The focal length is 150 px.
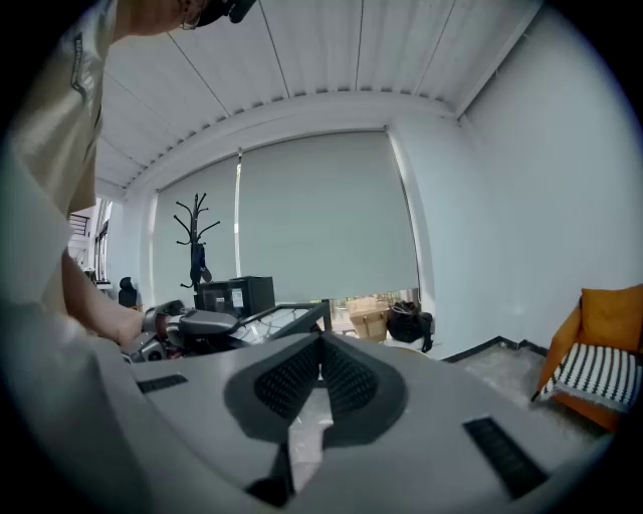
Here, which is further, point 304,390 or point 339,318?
point 339,318

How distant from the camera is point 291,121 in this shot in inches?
51.70

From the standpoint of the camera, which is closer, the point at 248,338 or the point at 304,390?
the point at 304,390

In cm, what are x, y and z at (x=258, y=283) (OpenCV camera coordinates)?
(-41.8, 16.9, 93.1)

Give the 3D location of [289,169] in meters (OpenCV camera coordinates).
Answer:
(-0.348, -0.922, 1.430)

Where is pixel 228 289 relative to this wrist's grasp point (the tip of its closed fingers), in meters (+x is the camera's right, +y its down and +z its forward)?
(-0.534, 0.131, 0.669)

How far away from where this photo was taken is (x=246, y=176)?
146.5cm

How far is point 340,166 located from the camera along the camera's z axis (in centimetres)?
139.8

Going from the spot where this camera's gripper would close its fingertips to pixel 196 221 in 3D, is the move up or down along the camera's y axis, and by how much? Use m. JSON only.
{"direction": "up", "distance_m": 0.322}

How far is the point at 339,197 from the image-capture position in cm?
137.2

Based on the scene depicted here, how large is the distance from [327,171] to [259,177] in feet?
2.370

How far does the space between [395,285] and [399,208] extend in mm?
736

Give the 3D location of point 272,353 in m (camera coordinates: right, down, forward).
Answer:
(-0.028, 0.053, 0.072)

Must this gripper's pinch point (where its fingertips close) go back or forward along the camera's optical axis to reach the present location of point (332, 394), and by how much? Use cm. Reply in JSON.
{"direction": "back", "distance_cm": 2.1}

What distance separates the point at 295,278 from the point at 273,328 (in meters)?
1.200

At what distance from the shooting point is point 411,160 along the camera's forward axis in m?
1.135

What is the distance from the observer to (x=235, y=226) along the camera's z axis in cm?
143.5

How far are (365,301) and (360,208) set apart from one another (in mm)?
995

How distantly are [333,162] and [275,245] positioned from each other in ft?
3.365

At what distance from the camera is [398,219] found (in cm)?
132.7

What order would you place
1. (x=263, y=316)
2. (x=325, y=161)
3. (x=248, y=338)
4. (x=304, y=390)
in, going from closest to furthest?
(x=304, y=390) < (x=248, y=338) < (x=263, y=316) < (x=325, y=161)

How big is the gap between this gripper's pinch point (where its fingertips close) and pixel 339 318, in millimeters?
1473

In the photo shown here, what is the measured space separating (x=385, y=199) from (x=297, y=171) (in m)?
0.919

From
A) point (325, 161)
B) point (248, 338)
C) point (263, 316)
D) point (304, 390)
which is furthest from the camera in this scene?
point (325, 161)

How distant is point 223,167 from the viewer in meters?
1.505

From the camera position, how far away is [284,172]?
56.33 inches
